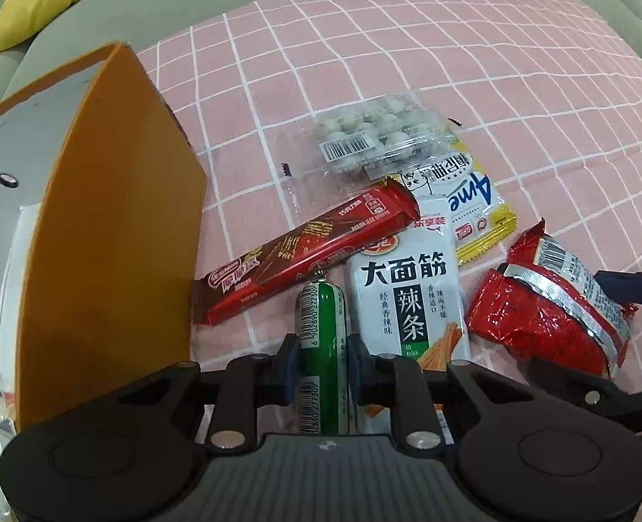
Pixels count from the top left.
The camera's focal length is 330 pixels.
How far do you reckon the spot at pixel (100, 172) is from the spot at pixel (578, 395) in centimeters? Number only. 21.3
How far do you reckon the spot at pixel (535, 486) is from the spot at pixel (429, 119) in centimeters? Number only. 18.9
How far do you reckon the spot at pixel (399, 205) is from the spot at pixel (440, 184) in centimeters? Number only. 3.8
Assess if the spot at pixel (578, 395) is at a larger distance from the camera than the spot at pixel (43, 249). Yes.
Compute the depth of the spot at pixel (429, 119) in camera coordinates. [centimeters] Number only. 17.9
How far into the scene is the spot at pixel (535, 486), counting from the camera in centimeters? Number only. 3.9
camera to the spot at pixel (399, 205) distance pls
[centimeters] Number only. 16.0
